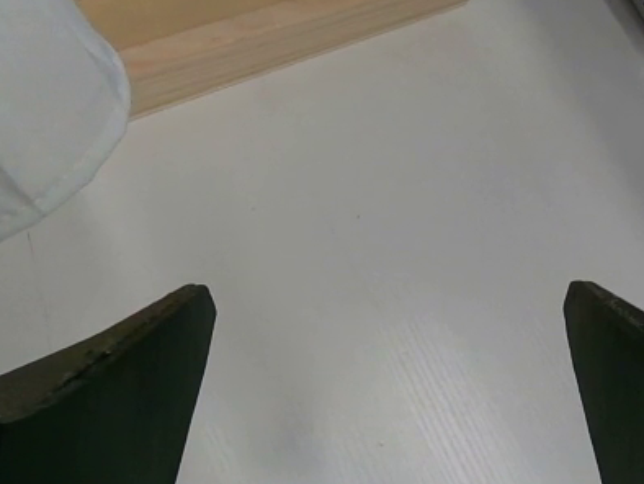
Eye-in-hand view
distance camera to the spot at (214, 340):
38.6 cm
the spot at (352, 85) → the spot at (450, 139) length:
8.1 cm
the spot at (313, 295) to the spot at (108, 304) dist:
11.8 cm
camera depth of the spot at (450, 139):
46.1 cm
